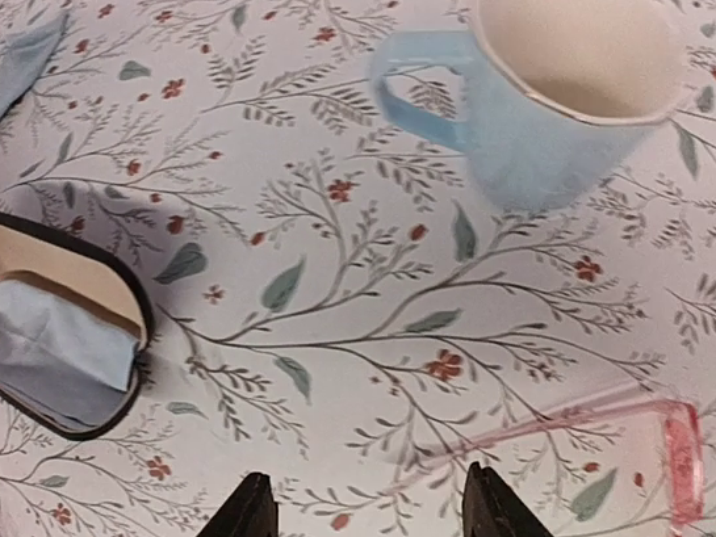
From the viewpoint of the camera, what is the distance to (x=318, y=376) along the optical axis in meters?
0.216

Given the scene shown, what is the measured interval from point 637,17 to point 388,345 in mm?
184

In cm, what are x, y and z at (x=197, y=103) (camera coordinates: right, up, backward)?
(-10.3, 10.5, -26.1)

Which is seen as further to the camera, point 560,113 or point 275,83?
point 275,83

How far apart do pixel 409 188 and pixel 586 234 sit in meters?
0.099

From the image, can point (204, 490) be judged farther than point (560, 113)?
Yes

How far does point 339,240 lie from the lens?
0.230m

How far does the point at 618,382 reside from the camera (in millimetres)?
199

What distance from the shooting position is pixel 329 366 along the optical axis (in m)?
0.216

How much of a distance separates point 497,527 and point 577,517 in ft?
0.529

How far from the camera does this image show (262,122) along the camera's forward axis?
9.93 inches

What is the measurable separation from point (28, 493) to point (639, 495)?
1.200 ft

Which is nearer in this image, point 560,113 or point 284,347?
point 560,113

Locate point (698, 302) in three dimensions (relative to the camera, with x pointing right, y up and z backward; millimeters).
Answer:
(192, -20, -202)

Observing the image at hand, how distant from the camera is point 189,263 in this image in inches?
9.29

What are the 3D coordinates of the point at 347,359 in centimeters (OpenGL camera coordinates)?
(-0.5, -4.4, -21.6)

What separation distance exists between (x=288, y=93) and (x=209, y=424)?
0.637ft

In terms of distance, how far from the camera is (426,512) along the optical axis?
0.638ft

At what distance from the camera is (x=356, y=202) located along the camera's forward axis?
0.234m

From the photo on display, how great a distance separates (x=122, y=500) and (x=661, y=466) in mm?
297

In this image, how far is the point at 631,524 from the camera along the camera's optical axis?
179 mm
